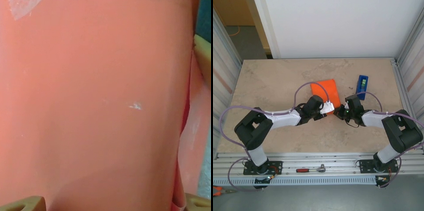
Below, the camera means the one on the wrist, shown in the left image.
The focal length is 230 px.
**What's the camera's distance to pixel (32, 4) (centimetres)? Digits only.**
12.2

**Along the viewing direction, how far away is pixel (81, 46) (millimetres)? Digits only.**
100

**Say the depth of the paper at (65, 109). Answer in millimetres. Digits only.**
97

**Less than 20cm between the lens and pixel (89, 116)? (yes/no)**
yes

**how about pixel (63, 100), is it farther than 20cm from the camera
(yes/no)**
no

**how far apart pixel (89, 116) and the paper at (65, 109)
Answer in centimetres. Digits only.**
1.3

